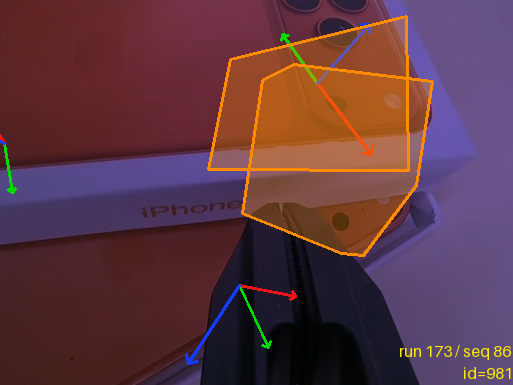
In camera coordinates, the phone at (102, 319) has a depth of 10.3 cm.
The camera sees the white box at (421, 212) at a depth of 15.6 cm.
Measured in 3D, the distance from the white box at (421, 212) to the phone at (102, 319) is 13.2 cm.
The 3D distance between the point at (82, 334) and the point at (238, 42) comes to 10.3 cm.
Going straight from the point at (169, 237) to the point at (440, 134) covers 9.7 cm.
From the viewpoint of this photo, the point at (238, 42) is 12.0 cm away.
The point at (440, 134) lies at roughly 12.2 cm from the camera.
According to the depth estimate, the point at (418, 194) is 15.0 cm from the camera.
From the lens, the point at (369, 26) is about 13.6 cm away.
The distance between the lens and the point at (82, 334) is 10.1 cm.
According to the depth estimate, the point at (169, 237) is 11.4 cm from the camera.
